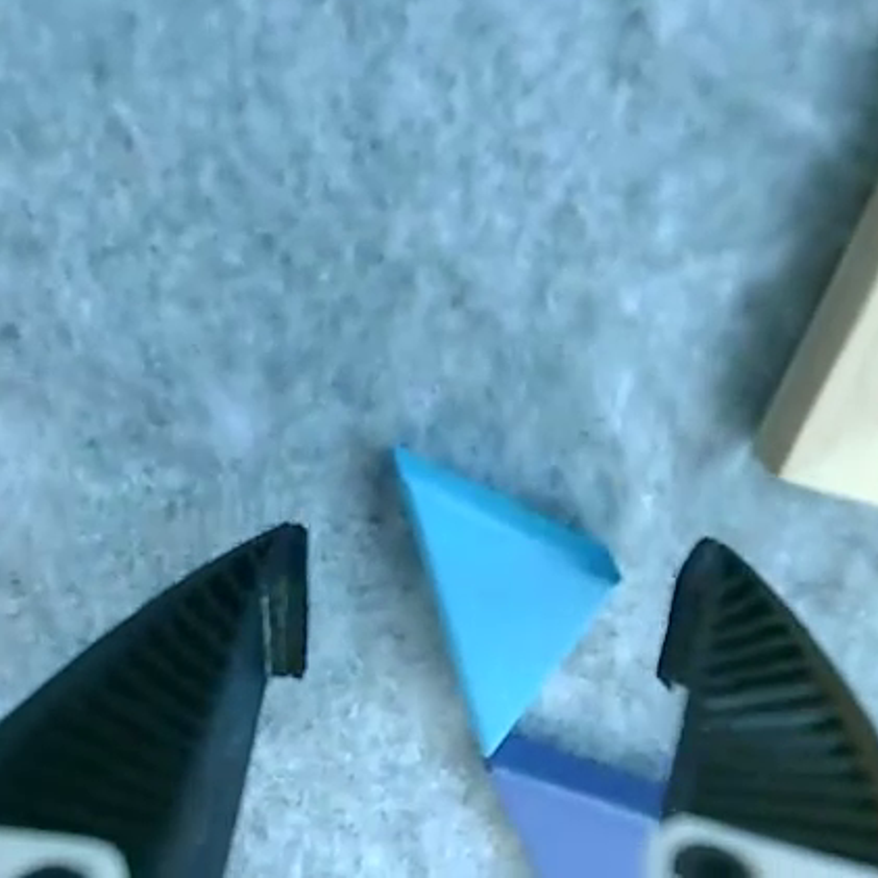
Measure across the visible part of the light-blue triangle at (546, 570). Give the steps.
True span ≈ 2.4 cm
Opposite edges: (438, 603), (608, 552)
Apparent span = √((608 − 438)² + (603 − 552)²) = 177 px
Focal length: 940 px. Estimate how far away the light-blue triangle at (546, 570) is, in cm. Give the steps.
Distance = focal length × true span ÷ apparent span = 940 × 2.4 ÷ 177 = 12.7 cm
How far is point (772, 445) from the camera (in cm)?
11.6
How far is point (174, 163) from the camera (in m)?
0.109
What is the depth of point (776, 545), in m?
0.127
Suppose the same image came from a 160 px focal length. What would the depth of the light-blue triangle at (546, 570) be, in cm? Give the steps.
Distance = focal length × true span ÷ apparent span = 160 × 2.4 ÷ 177 = 2.2 cm
